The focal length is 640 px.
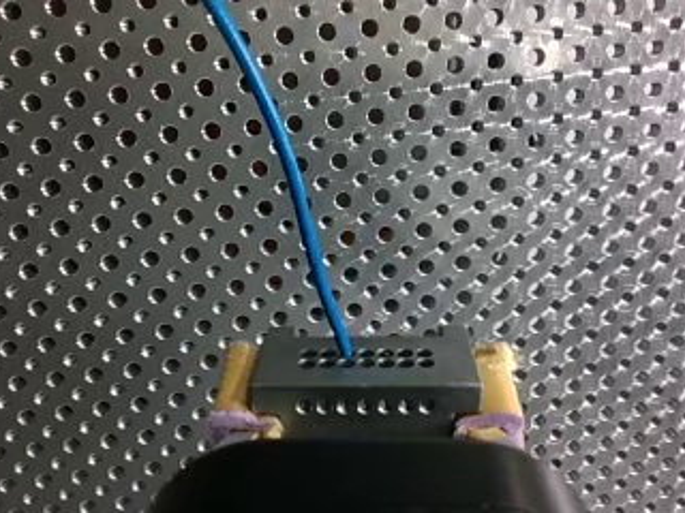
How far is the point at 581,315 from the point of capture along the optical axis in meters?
0.339

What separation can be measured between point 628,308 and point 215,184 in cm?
22.4

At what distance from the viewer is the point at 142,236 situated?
1.040 ft

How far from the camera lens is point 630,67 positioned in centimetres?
30.8

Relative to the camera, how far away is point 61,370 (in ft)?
1.093

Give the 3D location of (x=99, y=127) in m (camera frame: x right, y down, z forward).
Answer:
(-0.112, -0.060, 0.303)

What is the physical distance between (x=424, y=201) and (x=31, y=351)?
212mm

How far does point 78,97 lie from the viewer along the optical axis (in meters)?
0.303

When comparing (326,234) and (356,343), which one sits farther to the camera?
(326,234)

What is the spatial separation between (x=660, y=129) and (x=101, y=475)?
34.0 centimetres

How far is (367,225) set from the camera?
320 mm

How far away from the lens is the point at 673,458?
0.365 m

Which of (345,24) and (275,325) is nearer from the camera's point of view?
(345,24)

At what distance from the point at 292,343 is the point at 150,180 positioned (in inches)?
8.80

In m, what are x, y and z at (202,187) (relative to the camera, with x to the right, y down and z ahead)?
(-0.067, -0.033, 0.312)

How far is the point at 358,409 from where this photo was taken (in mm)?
102

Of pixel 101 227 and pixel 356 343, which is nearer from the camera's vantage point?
pixel 356 343

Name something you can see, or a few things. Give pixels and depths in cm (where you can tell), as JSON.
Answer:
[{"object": "connector", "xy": [364, 375], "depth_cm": 10.2}, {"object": "blue cable", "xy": [279, 137]}]
